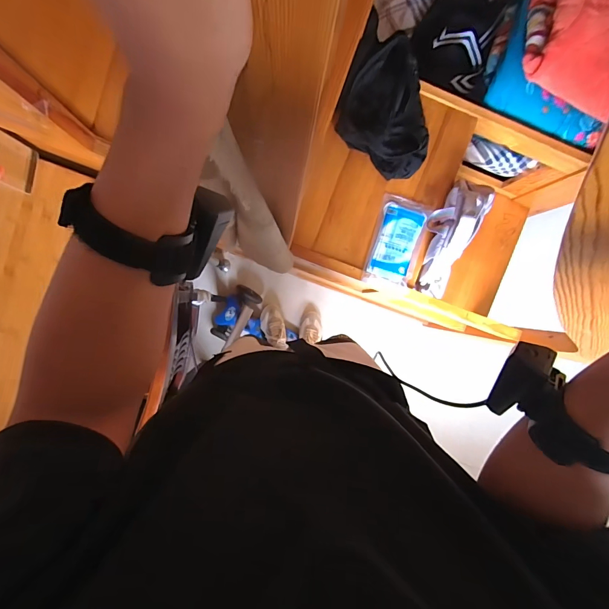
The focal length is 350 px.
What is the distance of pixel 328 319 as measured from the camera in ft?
4.95

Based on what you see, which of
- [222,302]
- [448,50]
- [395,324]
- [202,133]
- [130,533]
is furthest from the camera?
[222,302]

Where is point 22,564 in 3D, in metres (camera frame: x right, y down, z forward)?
(-0.144, 0.134, 0.167)

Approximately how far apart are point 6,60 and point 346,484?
56.0 centimetres

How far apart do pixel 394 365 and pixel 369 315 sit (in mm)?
226

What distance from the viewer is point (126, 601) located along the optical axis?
0.20 metres

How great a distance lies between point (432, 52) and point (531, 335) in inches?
31.97

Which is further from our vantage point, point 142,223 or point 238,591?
point 238,591

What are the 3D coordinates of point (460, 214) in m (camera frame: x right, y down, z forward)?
(0.350, -0.196, 0.822)

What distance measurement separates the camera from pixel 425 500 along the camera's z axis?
0.26 m

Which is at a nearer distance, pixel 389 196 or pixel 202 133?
pixel 202 133

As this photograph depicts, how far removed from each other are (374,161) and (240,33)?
2.655 ft

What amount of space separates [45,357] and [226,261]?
1.29 metres

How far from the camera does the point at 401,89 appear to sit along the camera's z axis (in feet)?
2.95

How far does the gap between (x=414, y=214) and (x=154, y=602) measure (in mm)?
908

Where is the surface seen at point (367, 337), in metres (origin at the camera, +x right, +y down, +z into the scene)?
(0.256, 0.144, 1.441)

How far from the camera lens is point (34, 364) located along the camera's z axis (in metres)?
0.24

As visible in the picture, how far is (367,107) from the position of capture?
89.0 centimetres

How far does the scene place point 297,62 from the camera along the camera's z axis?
19.7 centimetres

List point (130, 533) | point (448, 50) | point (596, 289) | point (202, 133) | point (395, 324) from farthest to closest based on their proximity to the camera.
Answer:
point (395, 324)
point (448, 50)
point (596, 289)
point (130, 533)
point (202, 133)

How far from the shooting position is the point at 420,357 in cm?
129.6

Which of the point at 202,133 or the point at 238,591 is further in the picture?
the point at 238,591

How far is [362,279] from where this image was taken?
0.92 metres
